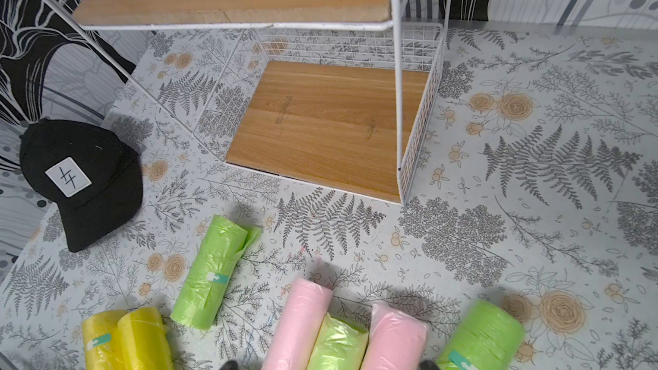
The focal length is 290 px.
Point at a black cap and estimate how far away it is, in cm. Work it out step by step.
Position in the image: (80, 180)
Endpoints: (53, 120), (118, 227)
Apparent size = √((118 − 53)² + (227 − 120)²) = 125 px
Real size ≈ 20.1 cm
Depth = focal length × real size ÷ apparent size = 290 × 20.1 ÷ 125 = 46.6 cm
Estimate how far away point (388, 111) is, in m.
0.412
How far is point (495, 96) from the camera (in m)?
0.389
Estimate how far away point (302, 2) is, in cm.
17.3
